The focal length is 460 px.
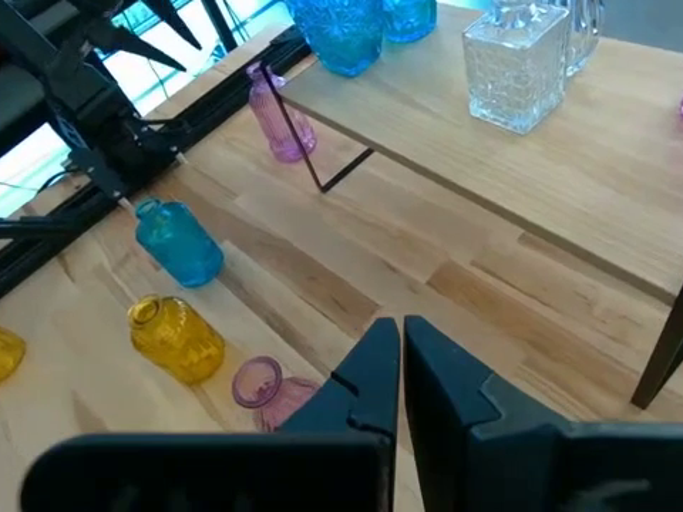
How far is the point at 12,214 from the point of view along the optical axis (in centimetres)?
77.0

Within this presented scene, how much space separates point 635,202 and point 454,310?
191mm

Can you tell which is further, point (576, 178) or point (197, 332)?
point (197, 332)

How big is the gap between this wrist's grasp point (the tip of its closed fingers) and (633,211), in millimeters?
235

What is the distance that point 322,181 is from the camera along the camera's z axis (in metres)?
0.597

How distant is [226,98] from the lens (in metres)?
0.770

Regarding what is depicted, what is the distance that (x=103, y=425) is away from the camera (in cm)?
47.0

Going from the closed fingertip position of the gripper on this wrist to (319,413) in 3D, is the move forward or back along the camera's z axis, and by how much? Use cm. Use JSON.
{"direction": "back", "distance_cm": 4.6}

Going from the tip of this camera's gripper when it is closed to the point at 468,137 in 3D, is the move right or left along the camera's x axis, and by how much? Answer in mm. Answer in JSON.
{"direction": "right", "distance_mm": 84}

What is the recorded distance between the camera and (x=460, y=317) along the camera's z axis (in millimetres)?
425

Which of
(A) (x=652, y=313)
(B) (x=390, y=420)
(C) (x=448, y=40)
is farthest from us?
(C) (x=448, y=40)

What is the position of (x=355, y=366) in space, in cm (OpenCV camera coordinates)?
(0.2, 1.9, 7.8)

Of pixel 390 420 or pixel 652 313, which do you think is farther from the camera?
pixel 652 313

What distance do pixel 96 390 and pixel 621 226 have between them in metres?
0.516

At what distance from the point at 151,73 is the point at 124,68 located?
1.086 feet

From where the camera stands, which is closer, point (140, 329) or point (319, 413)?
point (319, 413)

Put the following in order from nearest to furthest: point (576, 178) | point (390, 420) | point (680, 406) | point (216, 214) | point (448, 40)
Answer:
1. point (390, 420)
2. point (576, 178)
3. point (680, 406)
4. point (448, 40)
5. point (216, 214)

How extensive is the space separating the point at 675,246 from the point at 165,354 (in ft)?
1.310

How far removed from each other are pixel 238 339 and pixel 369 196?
222 millimetres

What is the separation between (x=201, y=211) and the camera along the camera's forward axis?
634mm

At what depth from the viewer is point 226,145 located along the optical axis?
71.1 cm

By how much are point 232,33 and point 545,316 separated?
9.168ft

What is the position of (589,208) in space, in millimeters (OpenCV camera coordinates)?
(154, -30, 282)

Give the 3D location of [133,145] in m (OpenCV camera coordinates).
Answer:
(-0.302, -0.160, 0.674)

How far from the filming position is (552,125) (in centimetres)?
33.2

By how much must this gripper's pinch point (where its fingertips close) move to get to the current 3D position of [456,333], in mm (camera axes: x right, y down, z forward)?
(91, 52, 307)

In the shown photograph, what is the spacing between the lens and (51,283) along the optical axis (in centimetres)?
63.4
